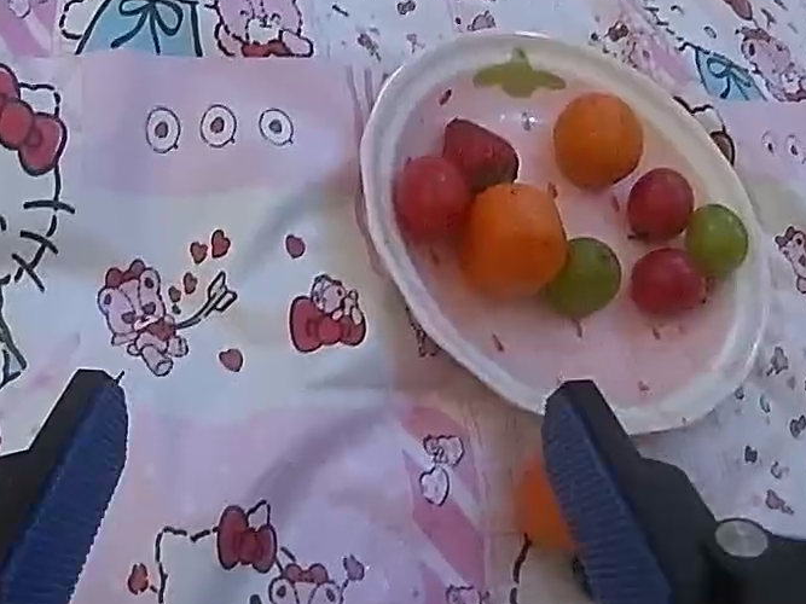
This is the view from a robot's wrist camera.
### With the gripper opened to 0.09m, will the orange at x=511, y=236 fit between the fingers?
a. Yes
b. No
a

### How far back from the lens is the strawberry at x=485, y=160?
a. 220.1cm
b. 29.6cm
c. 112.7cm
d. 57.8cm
b

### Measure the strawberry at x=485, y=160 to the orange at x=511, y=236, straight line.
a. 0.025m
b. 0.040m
b

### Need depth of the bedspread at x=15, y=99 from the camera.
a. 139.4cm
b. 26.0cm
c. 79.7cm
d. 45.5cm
b

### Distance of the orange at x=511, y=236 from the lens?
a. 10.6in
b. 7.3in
a

